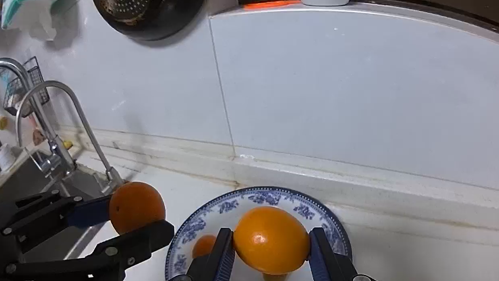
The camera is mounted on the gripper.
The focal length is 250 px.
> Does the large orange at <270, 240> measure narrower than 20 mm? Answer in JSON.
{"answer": false}
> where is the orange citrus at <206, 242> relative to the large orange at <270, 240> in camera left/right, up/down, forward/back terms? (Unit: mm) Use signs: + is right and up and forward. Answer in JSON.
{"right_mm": -71, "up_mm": -50, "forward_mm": 151}
